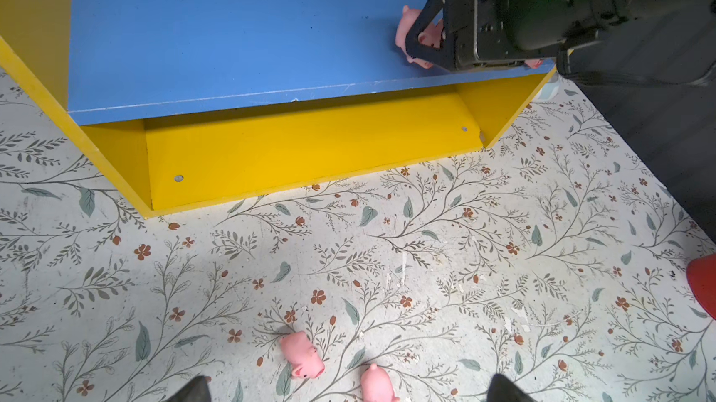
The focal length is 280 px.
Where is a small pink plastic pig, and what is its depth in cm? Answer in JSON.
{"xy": [299, 351], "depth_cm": 26.5}
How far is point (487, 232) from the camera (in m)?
0.397
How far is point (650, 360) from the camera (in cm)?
35.6
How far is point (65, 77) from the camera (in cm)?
20.7
